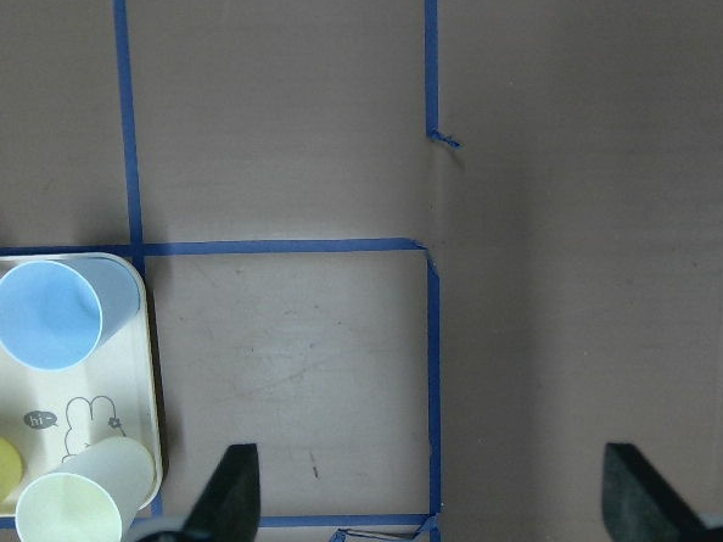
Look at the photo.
1. how far do I still have to push forward to be even with the cup at (x=63, y=307)
Say it as you would aloud.
Twenty-eight centimetres
2. Could you work out how far sideways the hand needs to shift to line up with the cup at (x=63, y=307)? Say it as you would aloud.
Twenty-seven centimetres to the left
